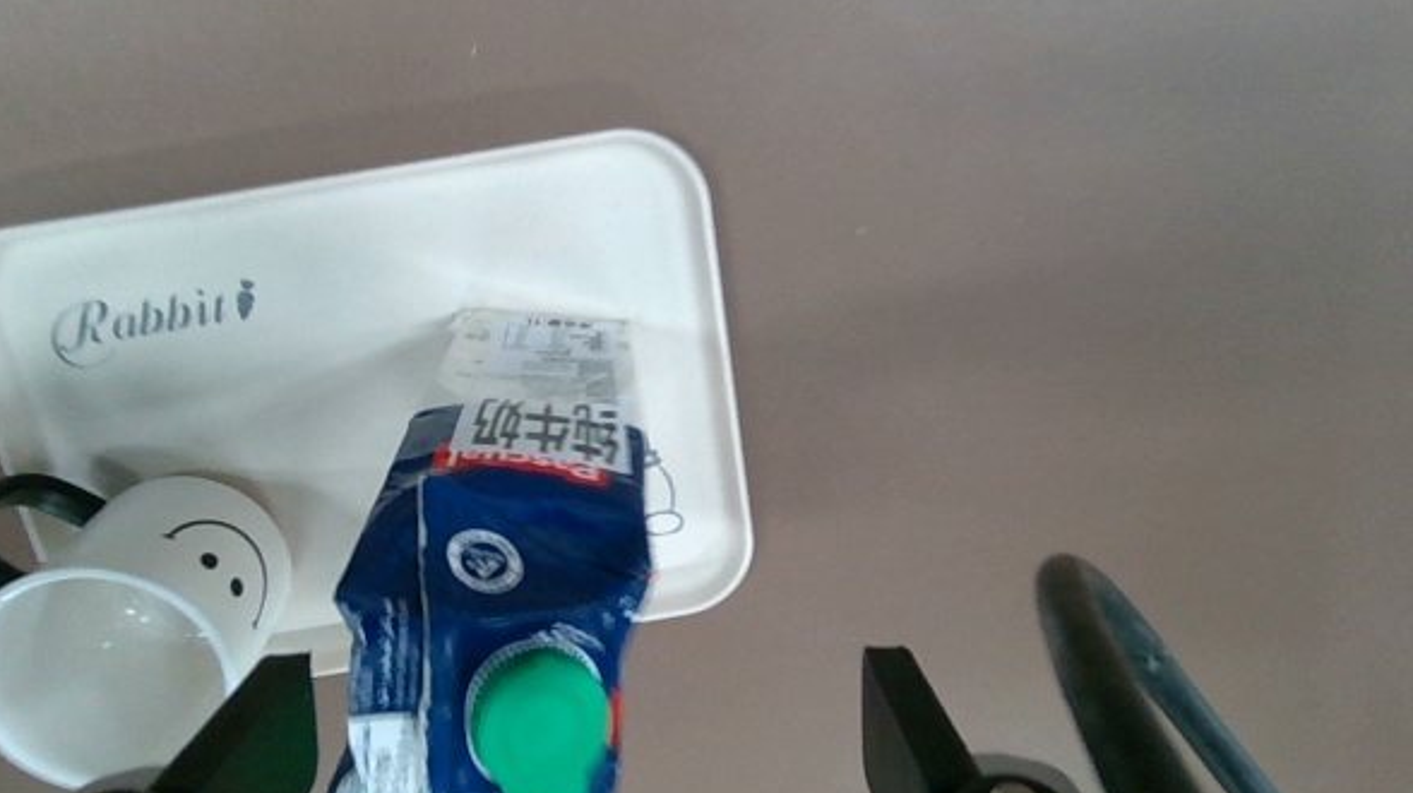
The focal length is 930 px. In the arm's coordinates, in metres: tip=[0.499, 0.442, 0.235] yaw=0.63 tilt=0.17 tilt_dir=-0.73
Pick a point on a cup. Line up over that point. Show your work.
Cup: at (97, 659)
Where the gripper would land: (593, 459)
Gap right in the picture ~ -0.207 m
Gap up in the picture ~ -0.130 m
Picture right, in the arm's axes = (cos(yaw), sin(yaw)) = (cos(0.63), sin(0.63)) = (0.808, 0.589)
Picture up, in the arm's axes = (-sin(yaw), cos(yaw)) = (-0.589, 0.808)
Move = gap right * picture right + gap up * picture up = -0.207 * (0.808, 0.589) + (-0.130) * (-0.589, 0.808) = (-0.091, -0.227) m
Target = tip + move = (0.499, 0.442) + (-0.091, -0.227) = (0.408, 0.215) m
Length of the move = sqrt((-0.091)**2 + (-0.227)**2) = 0.245 m
Already lined up (within 0.02 m)? 0.245 >= 0.02, so no
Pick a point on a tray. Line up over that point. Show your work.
Tray: at (246, 340)
Where the gripper would land: (593, 459)
Gap right in the picture ~ -0.147 m
Gap up in the picture ~ -0.008 m (as if seen from straight overhead; perspective puts the point's pixel above the landing spot)
Picture right, in the arm's axes = (cos(yaw), sin(yaw)) = (cos(0.63), sin(0.63)) = (0.808, 0.589)
Picture up, in the arm's axes = (-sin(yaw), cos(yaw)) = (-0.589, 0.808)
Move = gap right * picture right + gap up * picture up = -0.147 * (0.808, 0.589) + (-0.008) * (-0.589, 0.808) = (-0.114, -0.093) m
Target = tip + move = (0.499, 0.442) + (-0.114, -0.093) = (0.385, 0.349) m
Length of the move = sqrt((-0.114)**2 + (-0.093)**2) = 0.147 m
Already lined up (within 0.02 m)? 0.147 >= 0.02, so no
